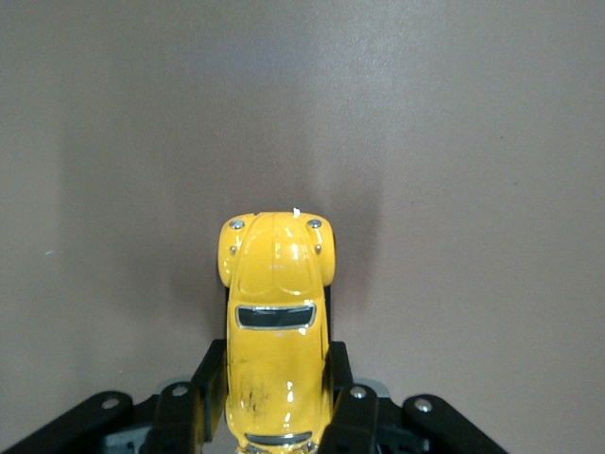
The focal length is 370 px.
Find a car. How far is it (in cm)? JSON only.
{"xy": [275, 321], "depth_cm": 12.9}
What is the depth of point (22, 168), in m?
0.157
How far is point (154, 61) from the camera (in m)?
0.156
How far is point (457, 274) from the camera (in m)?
0.170
